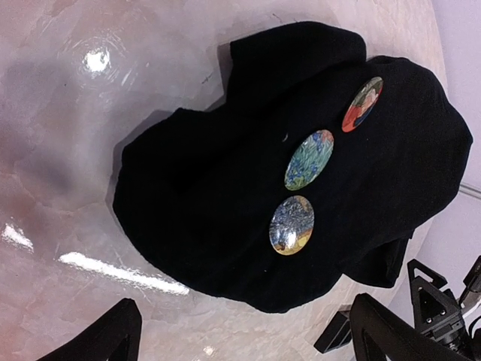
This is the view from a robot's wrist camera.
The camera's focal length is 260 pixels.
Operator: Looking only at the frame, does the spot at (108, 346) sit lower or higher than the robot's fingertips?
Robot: lower
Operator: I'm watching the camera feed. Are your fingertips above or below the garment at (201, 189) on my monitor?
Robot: below
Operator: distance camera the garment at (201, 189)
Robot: about 11.0 cm
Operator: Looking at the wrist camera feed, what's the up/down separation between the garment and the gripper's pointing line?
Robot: 3.6 cm up
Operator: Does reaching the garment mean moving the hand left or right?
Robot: left
